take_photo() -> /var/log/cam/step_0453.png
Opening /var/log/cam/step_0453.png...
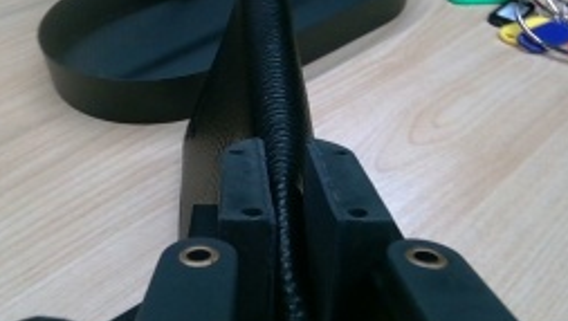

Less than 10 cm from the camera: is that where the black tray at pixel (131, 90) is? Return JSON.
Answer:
{"answer": false}
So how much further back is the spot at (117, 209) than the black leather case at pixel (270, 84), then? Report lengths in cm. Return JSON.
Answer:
{"answer_cm": 8.3}
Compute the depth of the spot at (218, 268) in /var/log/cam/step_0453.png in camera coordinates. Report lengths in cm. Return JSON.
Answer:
{"answer_cm": 6.9}
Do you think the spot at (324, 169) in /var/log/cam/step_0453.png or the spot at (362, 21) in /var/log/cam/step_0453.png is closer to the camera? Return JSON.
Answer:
{"answer": "spot at (324, 169) in /var/log/cam/step_0453.png"}
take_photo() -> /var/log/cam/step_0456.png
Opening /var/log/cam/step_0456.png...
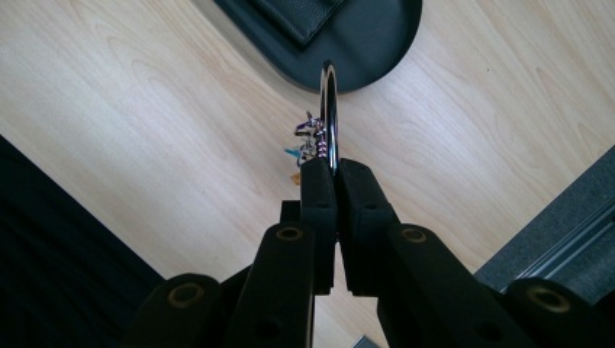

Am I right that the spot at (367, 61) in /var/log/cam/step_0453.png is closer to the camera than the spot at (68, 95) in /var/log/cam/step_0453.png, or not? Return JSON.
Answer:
{"answer": false}
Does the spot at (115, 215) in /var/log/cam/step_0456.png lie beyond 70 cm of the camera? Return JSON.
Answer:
{"answer": false}
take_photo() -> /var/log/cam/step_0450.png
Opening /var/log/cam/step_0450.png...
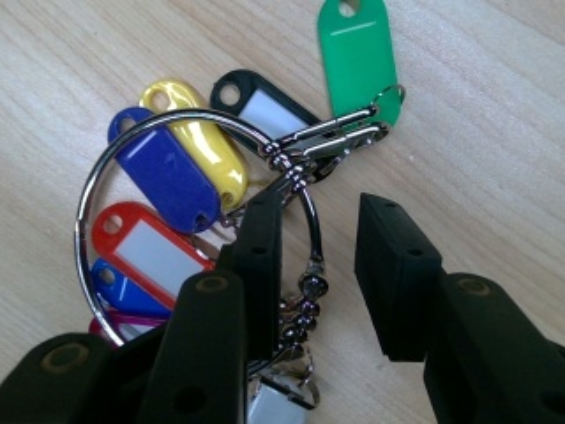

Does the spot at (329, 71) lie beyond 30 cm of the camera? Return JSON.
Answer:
{"answer": false}
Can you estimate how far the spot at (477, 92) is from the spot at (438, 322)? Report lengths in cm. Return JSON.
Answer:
{"answer_cm": 9.1}
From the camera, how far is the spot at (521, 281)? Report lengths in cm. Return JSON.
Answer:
{"answer_cm": 13.7}
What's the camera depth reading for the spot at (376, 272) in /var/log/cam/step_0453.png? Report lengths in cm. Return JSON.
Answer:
{"answer_cm": 7.9}
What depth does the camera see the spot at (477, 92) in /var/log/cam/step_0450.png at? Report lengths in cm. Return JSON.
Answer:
{"answer_cm": 12.7}
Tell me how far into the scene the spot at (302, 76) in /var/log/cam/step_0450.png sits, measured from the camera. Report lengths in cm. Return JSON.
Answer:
{"answer_cm": 12.8}
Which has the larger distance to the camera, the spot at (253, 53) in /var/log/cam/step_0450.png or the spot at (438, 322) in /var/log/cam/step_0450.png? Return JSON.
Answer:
{"answer": "spot at (253, 53) in /var/log/cam/step_0450.png"}
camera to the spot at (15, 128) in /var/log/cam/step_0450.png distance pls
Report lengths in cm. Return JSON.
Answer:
{"answer_cm": 13.5}
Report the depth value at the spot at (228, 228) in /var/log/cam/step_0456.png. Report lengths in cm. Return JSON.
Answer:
{"answer_cm": 32.3}
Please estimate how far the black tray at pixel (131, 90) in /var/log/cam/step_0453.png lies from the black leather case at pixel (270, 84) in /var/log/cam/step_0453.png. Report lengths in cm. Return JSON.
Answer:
{"answer_cm": 14.1}
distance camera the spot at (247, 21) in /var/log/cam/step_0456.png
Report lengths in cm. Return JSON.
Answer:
{"answer_cm": 29.5}
